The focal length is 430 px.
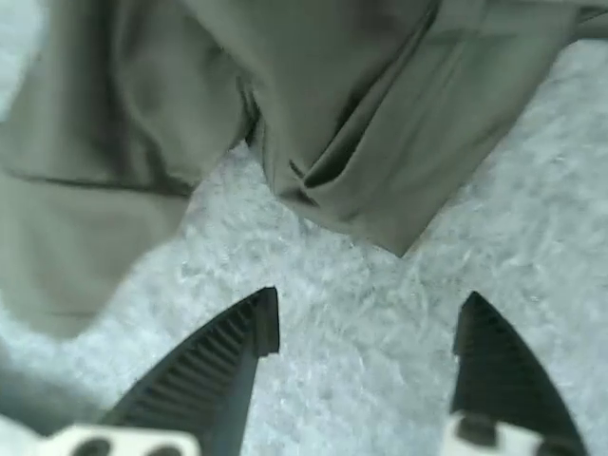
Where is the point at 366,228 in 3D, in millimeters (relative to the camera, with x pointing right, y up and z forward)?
(27, 0, 182)

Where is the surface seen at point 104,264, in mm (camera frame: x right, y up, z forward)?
(-85, -15, 184)

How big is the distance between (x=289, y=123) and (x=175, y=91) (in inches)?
1.84

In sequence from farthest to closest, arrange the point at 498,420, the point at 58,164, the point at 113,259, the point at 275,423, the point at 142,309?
the point at 275,423, the point at 142,309, the point at 113,259, the point at 58,164, the point at 498,420

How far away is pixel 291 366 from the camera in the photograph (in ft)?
0.730

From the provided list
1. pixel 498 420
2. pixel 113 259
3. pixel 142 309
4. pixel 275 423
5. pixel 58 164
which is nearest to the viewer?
pixel 498 420

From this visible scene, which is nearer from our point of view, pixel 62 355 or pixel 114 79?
pixel 114 79

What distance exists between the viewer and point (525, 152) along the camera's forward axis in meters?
0.187

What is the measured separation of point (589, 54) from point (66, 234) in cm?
22.5

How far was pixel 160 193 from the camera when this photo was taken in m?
0.171

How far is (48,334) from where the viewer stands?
0.217 m

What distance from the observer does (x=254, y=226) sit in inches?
7.85

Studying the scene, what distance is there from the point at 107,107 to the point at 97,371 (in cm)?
14.0

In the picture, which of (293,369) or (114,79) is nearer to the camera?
(114,79)

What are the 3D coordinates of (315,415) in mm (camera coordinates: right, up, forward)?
(7, -101, 232)

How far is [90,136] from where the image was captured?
0.515ft

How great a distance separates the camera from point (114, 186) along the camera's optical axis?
0.527ft

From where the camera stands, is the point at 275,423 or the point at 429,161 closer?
the point at 429,161

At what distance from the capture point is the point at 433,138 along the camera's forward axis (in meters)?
0.168

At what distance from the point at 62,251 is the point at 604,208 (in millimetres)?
237

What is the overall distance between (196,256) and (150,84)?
8.0cm

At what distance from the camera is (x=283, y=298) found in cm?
21.1
